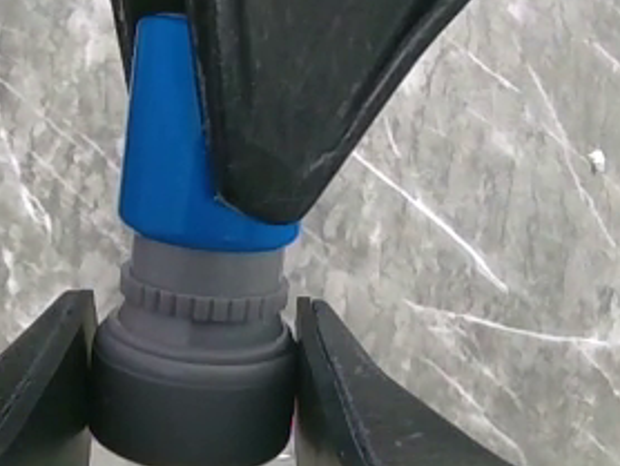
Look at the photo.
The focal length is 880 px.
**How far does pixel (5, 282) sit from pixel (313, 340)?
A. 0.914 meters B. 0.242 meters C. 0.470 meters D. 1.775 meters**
B

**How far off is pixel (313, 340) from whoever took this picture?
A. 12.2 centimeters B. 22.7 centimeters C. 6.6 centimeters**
A

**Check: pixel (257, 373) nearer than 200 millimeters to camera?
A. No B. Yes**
B

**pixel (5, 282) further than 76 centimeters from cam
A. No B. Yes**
A

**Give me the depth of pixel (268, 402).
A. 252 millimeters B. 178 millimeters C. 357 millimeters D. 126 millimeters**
D

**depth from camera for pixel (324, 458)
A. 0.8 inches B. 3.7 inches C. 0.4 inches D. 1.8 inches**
B

